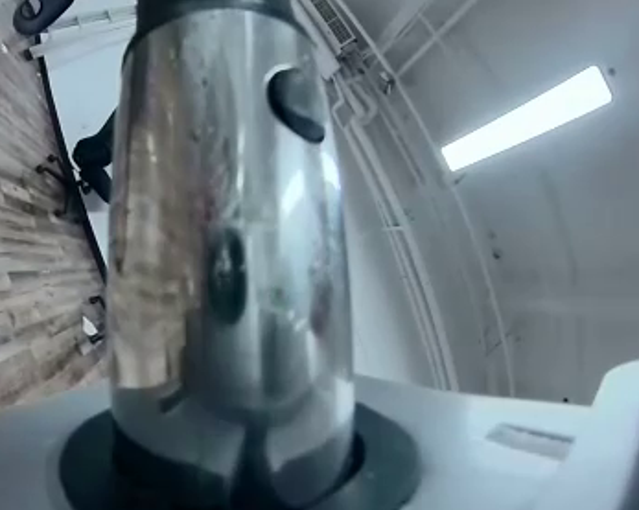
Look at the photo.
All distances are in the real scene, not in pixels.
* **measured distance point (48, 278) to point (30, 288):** 24 cm.
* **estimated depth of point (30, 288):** 95 cm.
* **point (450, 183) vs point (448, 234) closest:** Point (450, 183).
